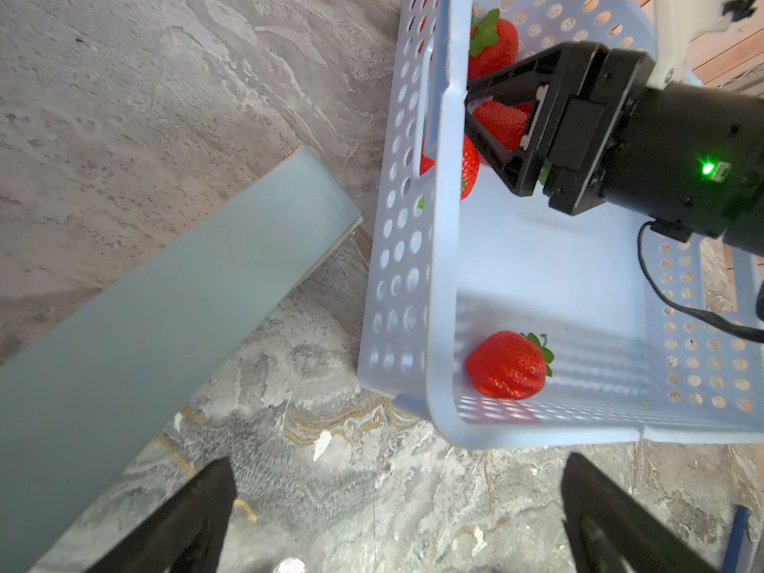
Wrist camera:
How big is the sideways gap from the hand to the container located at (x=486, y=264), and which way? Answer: Maybe 6.2 cm right.
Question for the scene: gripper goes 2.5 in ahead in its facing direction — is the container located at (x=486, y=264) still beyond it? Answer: Yes.
